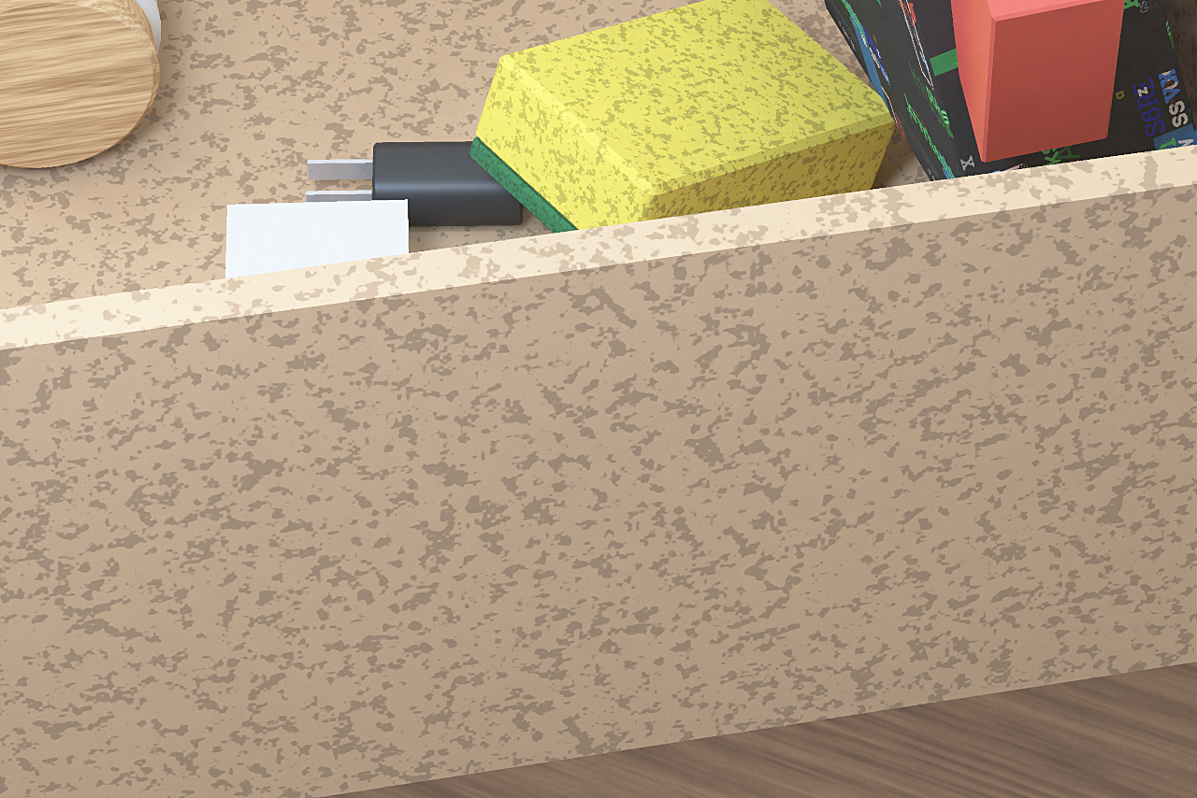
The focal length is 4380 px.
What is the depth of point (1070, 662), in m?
1.105
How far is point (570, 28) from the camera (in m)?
1.280
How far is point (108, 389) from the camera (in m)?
0.968
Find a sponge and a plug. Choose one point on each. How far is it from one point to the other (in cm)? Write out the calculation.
Sponge: at (678, 119), depth ≈ 117.2 cm
Plug: at (425, 183), depth ≈ 120.8 cm
Gap across the image ≈ 7.1 cm
Depth gap = 120.8 − 117.2 = 3.6 cm
Straight-line distance = √(gap across the image² + depth gap²) = √(7.1² + 3.6²) = 8.0 cm
